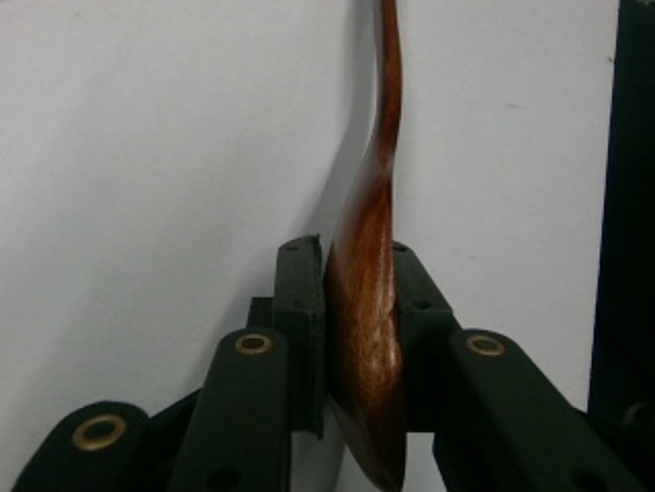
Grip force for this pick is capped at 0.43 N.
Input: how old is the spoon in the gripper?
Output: Can't tell the spoon's age from a photo.
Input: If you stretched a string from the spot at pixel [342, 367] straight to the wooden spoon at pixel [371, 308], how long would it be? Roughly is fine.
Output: Best guess: 0.01 m.
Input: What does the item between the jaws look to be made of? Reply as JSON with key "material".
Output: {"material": "wood"}
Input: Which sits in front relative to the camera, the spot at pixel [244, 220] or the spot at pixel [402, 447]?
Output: That's the spot at pixel [402, 447].
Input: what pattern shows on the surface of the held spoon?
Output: darker grain streaks and flecks
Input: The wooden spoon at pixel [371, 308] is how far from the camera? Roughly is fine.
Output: Approximately 0.08 m.
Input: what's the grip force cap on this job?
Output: 0.43 N
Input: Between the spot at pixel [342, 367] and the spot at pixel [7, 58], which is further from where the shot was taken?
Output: The spot at pixel [7, 58] is farther.
